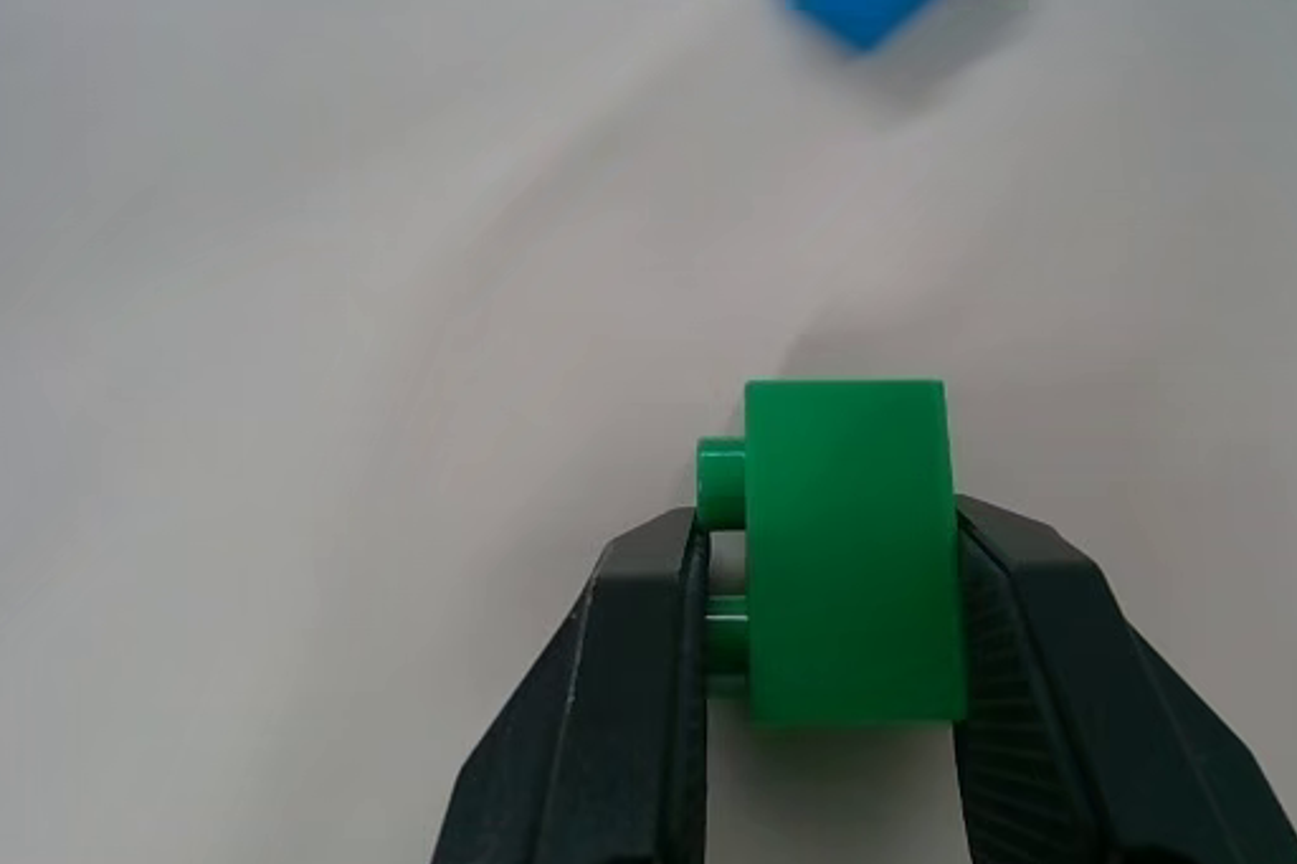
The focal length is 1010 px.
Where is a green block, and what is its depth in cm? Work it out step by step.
Pixel: (847, 548)
Edges: (819, 382), (839, 726)
Size in the image = √((839 − 819)² + (726 − 382)²) = 345 px
Physical size ≈ 3.0 cm
Distance from the camera = focal length × physical size / size in the image = 1010 × 3.0 / 345 = 8.8 cm
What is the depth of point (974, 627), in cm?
8.0
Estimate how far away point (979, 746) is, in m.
0.08
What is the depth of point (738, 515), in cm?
9.1
